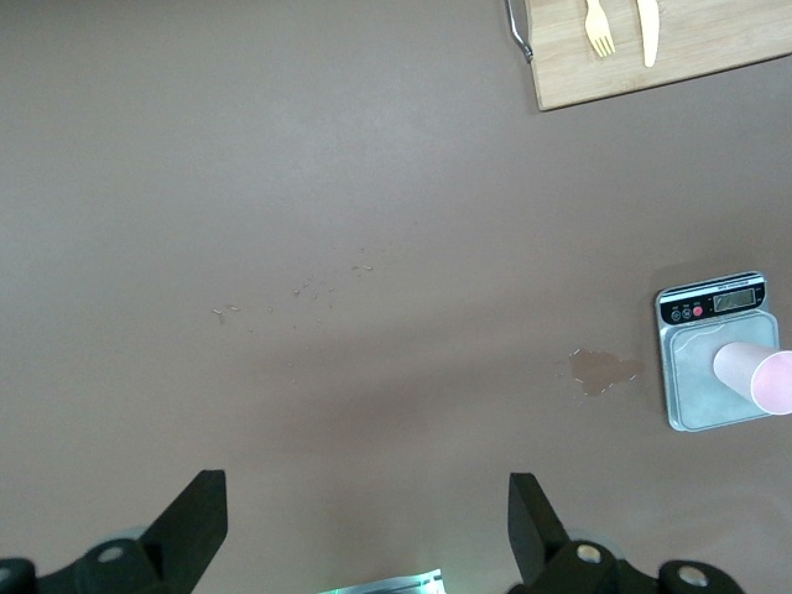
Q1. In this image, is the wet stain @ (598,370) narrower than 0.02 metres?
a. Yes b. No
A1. b.

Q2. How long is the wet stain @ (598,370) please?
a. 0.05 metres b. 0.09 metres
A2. b.

